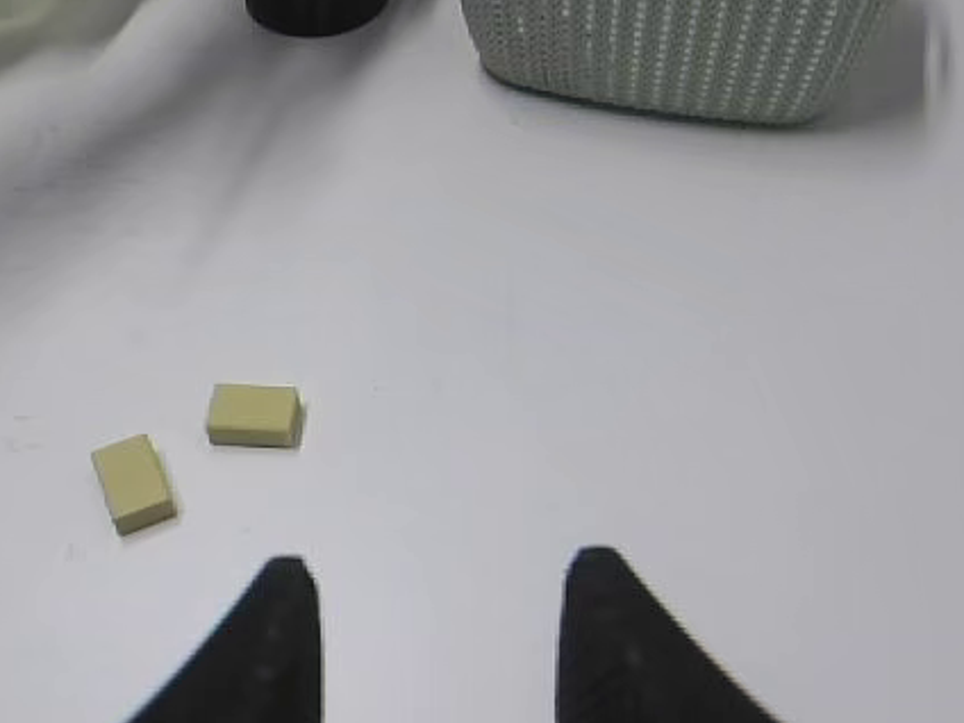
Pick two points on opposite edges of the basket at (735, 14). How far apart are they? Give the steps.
Physical size ≈ 17.4 cm
Opposite edges: (467, 15), (883, 15)
Size in pixels = 883 − 467 = 416 px
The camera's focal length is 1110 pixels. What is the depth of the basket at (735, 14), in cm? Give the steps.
Distance = focal length × physical size / size in pixels = 1110 × 17.4 / 416 = 46.4 cm
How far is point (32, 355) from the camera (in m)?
0.432
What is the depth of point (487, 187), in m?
0.485
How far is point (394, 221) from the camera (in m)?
0.472
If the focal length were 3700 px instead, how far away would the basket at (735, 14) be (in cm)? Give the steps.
Distance = focal length × physical size / size in pixels = 3700 × 17.4 / 416 = 154.8 cm
